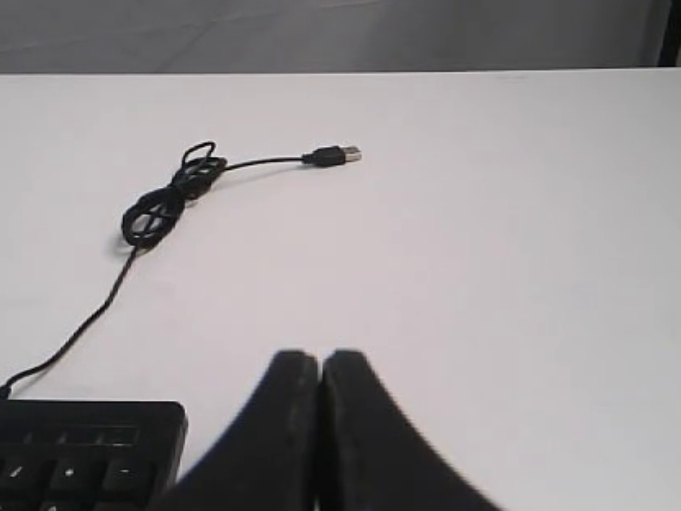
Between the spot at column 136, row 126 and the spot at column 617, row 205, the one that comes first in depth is the spot at column 617, row 205.
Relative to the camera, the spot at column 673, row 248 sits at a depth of 457 millimeters.
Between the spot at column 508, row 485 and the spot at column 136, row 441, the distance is 144 millimeters.
